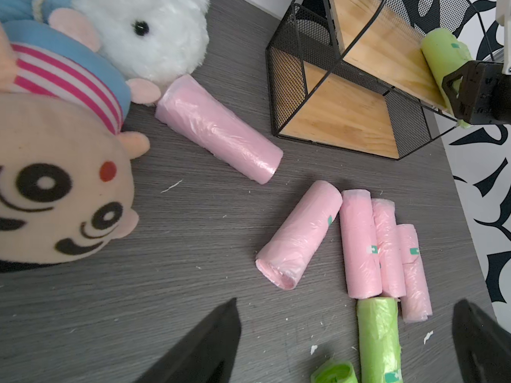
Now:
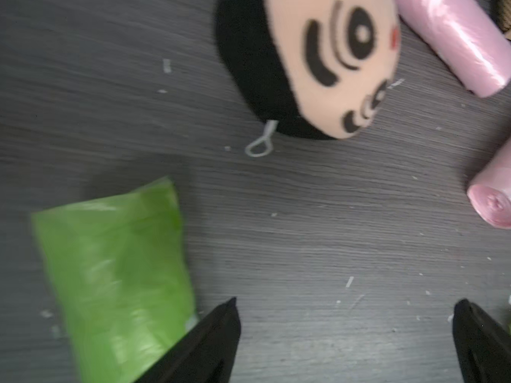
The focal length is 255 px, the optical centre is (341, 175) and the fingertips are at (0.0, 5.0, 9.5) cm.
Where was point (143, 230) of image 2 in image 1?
out of view
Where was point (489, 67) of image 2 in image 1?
[259, 162]
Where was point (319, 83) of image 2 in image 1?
out of view
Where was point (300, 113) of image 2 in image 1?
out of view
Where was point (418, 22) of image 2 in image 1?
[187, 134]
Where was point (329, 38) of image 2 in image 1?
out of view
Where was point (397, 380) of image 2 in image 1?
out of view
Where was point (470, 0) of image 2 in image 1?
[229, 116]
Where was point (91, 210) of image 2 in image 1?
out of view
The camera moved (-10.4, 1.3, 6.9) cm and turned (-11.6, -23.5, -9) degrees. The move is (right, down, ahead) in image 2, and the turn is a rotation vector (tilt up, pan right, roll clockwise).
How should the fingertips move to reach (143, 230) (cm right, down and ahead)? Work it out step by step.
In image 1: out of view, so can't triangulate
Depth ≈ 13.3 cm
Right of the camera ≈ -10.3 cm
Down from the camera ≈ 2.7 cm
Offset = (right, down, depth) - fingertips = (-10.3, 2.7, 13.3) - (0.0, 5.0, 9.5) = (-10.3, -2.3, 3.8) cm
Between the fingers? no
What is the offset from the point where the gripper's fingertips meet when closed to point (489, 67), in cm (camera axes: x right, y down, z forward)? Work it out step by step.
In image 1: (259, 162)
Lens distortion: small
Corrected for the turn = (259, 162) rotated by (11.6, 23.5, 9) degrees = (372, 106)
Disparity in x = 372 - 489 = -117 px
Pixels from centre = 372 - 341 = 31 px
Depth = (focal length * move right - pixels from centre * move ahead) / disparity = (255 * (-10.4) - 31 * 6.9) / (-117) = (-2652 - 213.9) / (-117) = -2865.9 / (-117) = 24.5 cm
Right of the camera ≈ 14.3 cm
Down from the camera ≈ -9.6 cm
Offset = (right, down, depth) - fingertips = (14.3, -9.6, 24.5) - (0.0, 5.0, 9.5) = (14.3, -14.6, 15.0) cm
Between the fingers? no
